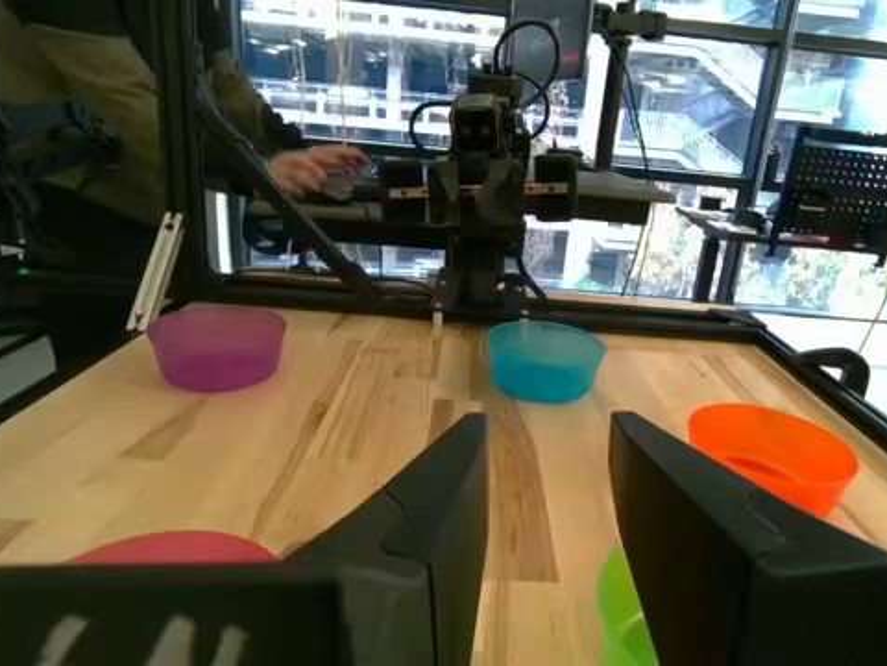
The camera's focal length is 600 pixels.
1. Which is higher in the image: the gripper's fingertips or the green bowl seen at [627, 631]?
In the image, the gripper's fingertips appear higher than the green bowl seen at [627, 631].
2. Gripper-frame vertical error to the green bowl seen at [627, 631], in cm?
Go 20.0 centimeters down.
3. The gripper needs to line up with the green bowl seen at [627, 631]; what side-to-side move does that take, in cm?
About 5.6 centimeters right, I think.
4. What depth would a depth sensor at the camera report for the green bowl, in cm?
The depth is 31.2 centimeters.
